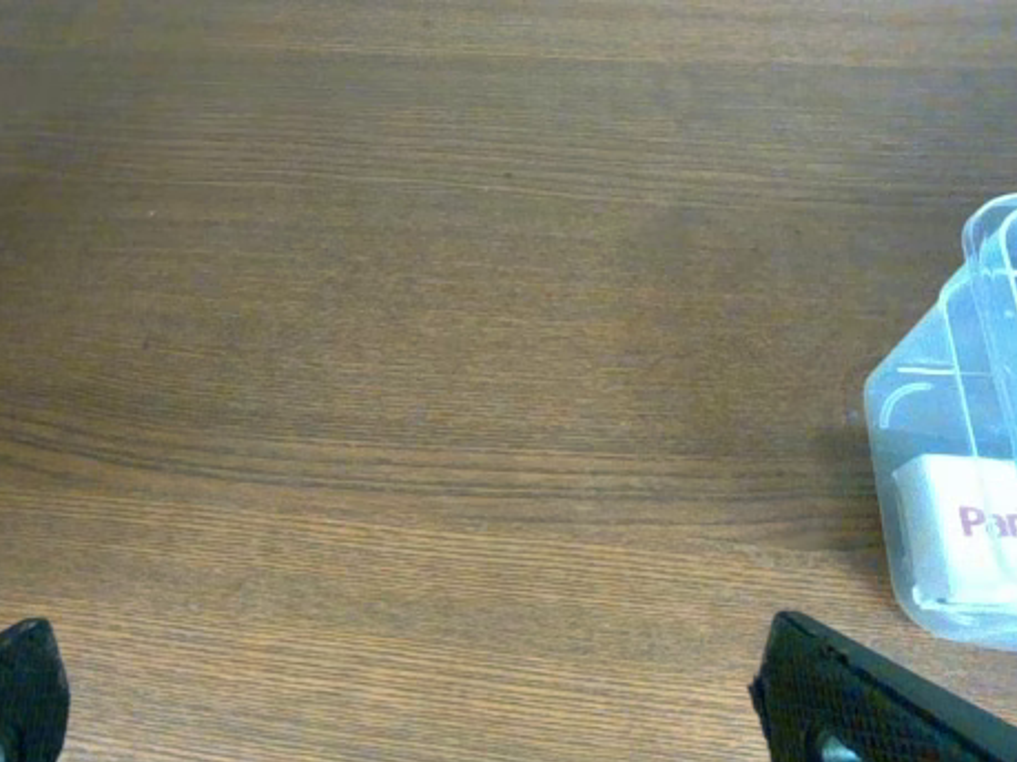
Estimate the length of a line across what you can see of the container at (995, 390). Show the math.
Physical size ≈ 15.6 cm
Opposite edges: (994, 202), (994, 645)
Size in pixels = 645 - 202 = 443 px
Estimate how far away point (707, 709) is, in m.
0.26
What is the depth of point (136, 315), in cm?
34.9
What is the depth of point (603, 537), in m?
0.29
